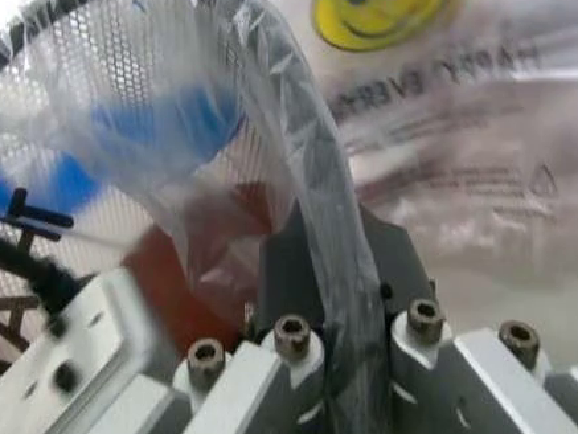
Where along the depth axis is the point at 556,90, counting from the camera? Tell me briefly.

Estimated at 25.7 centimeters.

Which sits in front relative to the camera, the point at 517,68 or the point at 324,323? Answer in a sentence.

I'd say the point at 324,323.

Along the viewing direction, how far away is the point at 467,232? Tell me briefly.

Maybe 32.8 centimeters.

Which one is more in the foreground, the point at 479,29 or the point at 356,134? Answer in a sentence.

The closer one is the point at 479,29.

